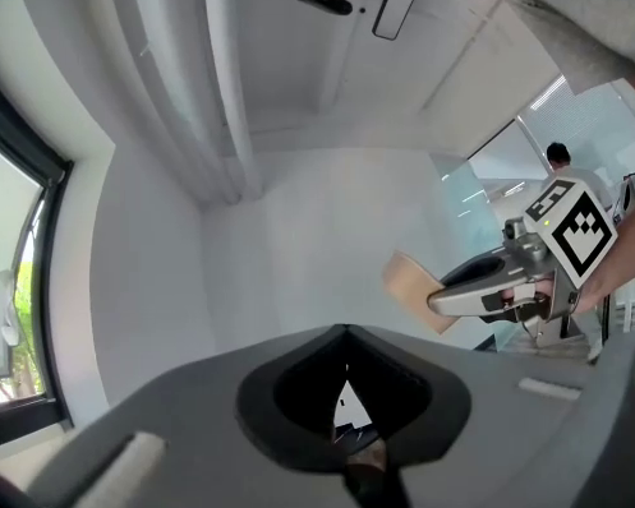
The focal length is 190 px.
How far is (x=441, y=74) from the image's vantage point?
4.670 ft

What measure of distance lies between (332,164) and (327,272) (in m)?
0.919

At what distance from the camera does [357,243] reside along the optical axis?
4.809 feet

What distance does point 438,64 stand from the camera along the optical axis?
4.305ft

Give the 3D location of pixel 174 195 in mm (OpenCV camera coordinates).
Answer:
(-832, -308, 971)

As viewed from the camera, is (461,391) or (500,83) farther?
(500,83)

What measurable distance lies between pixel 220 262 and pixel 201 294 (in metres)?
0.263

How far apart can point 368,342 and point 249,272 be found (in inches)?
54.61

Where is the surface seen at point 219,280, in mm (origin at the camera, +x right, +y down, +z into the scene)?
(-705, 195, 1344)

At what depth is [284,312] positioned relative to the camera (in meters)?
1.362

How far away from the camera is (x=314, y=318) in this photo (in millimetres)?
1373

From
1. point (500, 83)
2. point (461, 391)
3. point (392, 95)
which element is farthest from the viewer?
point (392, 95)

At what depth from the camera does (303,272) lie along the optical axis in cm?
140.6

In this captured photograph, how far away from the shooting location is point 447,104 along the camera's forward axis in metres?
1.722

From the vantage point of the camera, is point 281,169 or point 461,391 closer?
point 461,391

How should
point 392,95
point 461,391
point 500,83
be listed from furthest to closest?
point 392,95, point 500,83, point 461,391

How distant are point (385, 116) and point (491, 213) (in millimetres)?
1676

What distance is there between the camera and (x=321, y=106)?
1.699 metres

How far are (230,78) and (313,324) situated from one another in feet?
4.862

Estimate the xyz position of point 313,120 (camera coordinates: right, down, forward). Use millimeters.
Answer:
(-73, -1313, 1646)

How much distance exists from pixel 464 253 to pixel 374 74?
219.4 centimetres

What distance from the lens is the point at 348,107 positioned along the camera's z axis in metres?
1.709
